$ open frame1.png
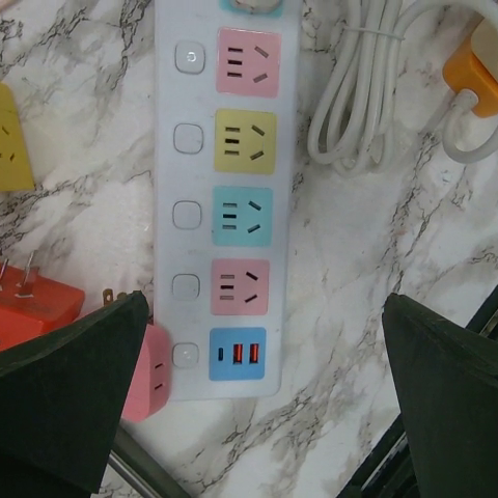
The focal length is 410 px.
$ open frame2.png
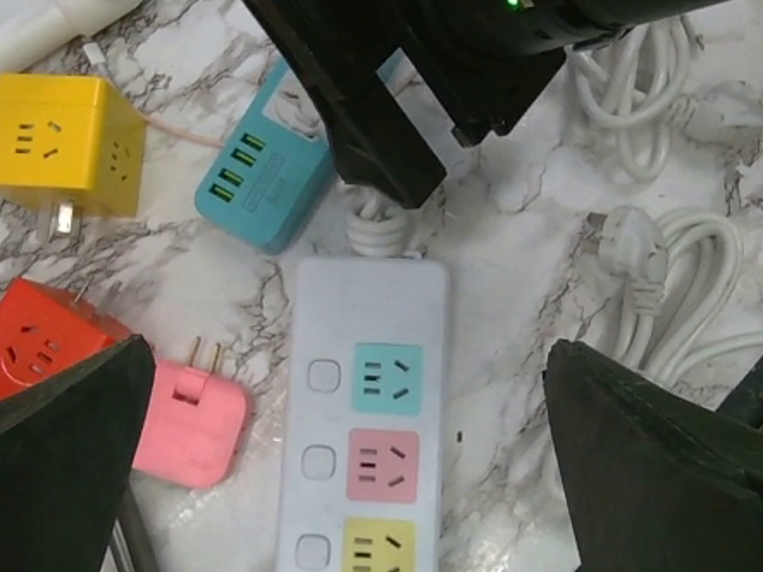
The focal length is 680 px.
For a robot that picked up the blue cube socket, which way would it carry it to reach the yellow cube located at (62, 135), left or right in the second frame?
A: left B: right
A
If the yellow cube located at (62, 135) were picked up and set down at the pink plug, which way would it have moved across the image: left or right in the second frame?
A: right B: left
A
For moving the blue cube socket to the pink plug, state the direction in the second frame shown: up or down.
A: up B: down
B
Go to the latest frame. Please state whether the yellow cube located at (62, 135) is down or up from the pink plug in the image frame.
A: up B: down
A
